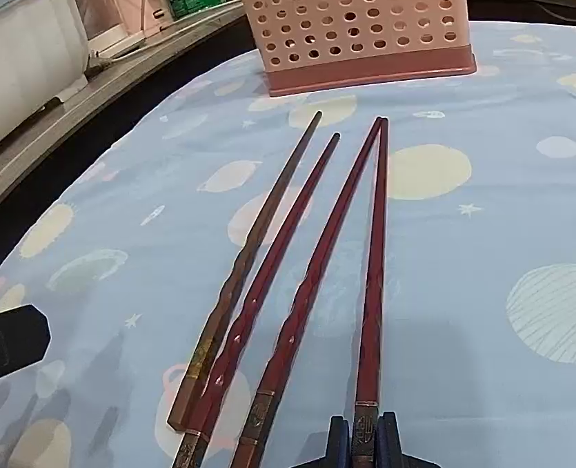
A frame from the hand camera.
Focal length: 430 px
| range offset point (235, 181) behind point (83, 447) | 12.0 centimeters |
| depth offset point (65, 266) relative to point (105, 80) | -22.0 centimeters |
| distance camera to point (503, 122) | 23.4 centimeters |
